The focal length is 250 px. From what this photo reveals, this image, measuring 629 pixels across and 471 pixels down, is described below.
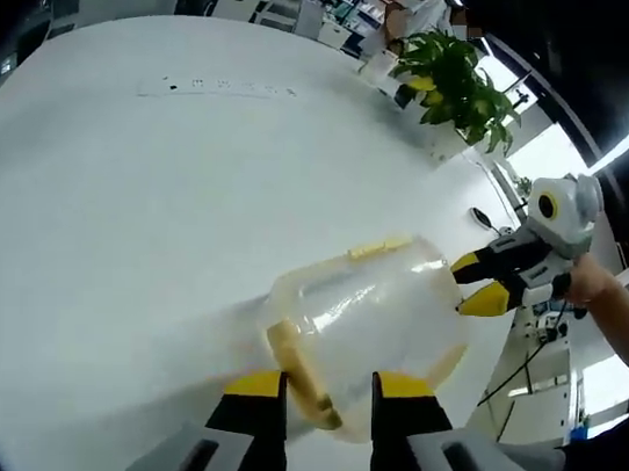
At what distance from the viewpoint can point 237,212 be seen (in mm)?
218

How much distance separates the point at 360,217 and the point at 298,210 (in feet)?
0.28

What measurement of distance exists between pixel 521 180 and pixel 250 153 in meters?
4.46

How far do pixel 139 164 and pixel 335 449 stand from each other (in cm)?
31.2

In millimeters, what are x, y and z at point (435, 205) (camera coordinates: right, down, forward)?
(241, -64, 450)

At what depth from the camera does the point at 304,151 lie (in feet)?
1.04

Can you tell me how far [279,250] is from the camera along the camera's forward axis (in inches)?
8.69

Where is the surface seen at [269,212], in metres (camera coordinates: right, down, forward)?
(-0.044, -0.022, 0.237)

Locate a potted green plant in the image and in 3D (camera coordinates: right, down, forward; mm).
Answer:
[457, 82], at (315, -363, 413)

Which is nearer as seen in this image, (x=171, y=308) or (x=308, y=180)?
(x=171, y=308)

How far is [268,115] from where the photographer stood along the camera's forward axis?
0.32 meters

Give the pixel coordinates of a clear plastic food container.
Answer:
(370, 316)

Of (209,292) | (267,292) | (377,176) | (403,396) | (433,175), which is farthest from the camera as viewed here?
(433,175)

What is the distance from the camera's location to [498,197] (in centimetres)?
103.5

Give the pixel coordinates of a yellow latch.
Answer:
(303, 382)

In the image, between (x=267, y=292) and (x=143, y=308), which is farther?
(x=267, y=292)

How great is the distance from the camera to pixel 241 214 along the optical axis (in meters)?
0.22

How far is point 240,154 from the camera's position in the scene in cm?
25.6

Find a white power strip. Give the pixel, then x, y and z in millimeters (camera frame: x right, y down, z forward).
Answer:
(214, 87), at (-154, -226, 301)

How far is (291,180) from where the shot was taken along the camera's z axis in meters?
0.28

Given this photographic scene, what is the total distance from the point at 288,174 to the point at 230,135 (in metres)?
0.09

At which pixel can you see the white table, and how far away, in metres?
(138,204), 0.171 metres
